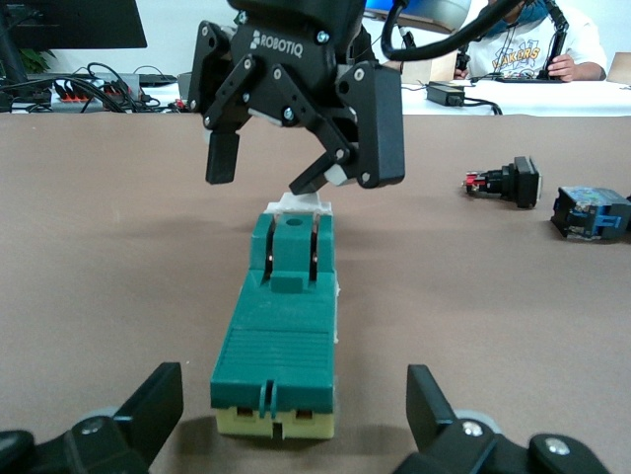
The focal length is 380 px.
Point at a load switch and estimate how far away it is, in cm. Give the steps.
Location: (280, 335)
Edge pixels: (233, 314), (336, 317)
Size in the image = sqrt((336 - 233)**2 + (317 - 314)**2) = 103 px
Physical size ~ 4.3 cm
Distance = focal length * physical size / size in the image = 380 * 4.3 / 103 = 15.9 cm
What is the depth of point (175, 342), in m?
0.186
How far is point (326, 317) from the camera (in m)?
0.157
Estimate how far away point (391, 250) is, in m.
0.268
